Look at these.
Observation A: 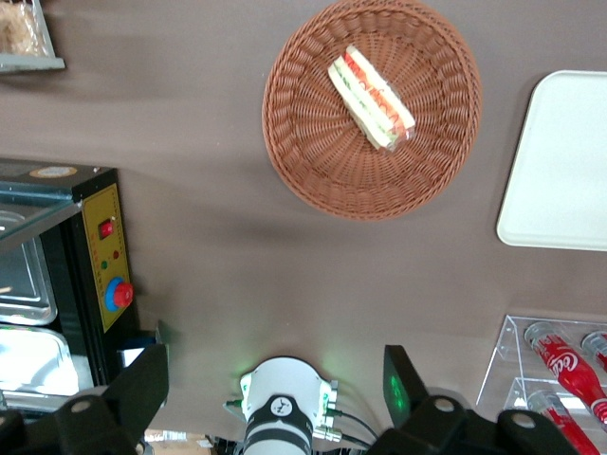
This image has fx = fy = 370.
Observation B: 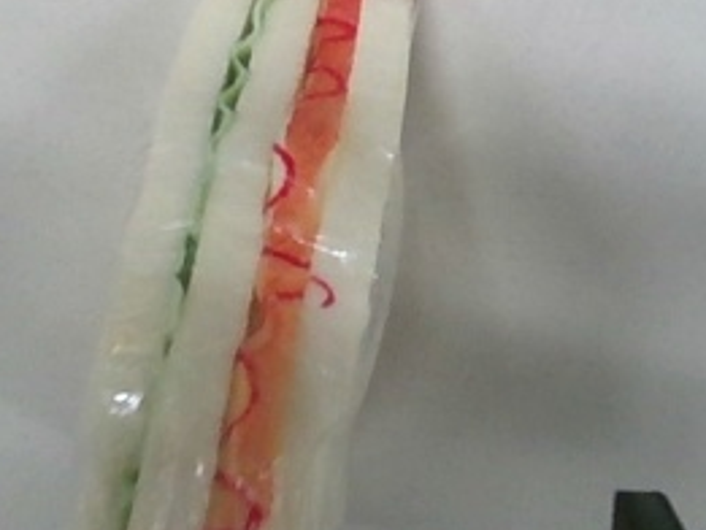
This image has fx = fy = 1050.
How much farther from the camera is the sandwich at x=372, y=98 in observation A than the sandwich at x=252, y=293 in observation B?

24.7 cm.

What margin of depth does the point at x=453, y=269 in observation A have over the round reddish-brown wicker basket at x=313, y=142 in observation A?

Approximately 8.5 cm.

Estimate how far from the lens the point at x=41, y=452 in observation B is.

Approximately 30.0 cm.

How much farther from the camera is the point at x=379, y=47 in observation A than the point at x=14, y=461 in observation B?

19.6 cm.

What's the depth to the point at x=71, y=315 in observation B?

Approximately 28.4 cm.

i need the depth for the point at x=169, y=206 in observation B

Approximately 20.8 cm.

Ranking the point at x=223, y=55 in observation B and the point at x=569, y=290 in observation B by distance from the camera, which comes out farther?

The point at x=569, y=290 in observation B.

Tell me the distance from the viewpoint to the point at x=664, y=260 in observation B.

Approximately 26.2 cm.

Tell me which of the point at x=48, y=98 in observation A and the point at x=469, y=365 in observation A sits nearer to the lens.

The point at x=48, y=98 in observation A.

